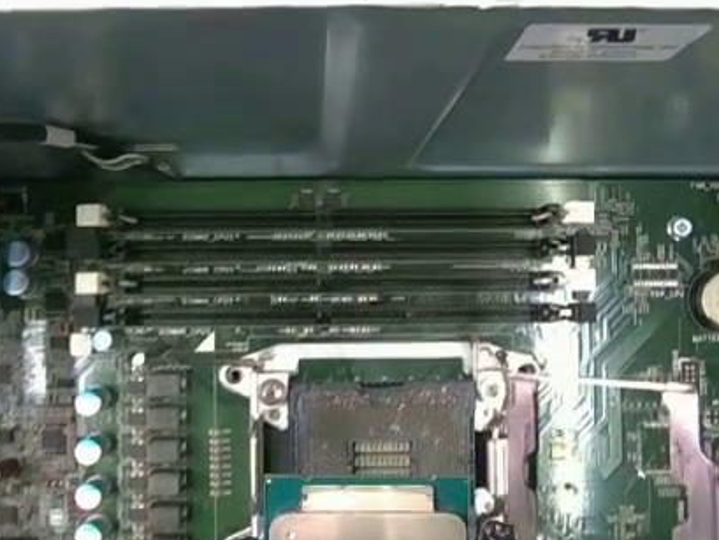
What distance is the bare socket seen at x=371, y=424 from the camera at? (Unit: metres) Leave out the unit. 0.222
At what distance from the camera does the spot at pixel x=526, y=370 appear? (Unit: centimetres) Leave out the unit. 23.0
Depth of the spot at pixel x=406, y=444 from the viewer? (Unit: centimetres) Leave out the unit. 22.3
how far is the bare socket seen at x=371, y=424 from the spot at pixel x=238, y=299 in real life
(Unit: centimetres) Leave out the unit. 5.9
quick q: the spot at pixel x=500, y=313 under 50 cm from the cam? yep
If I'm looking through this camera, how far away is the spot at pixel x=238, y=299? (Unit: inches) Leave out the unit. 8.8
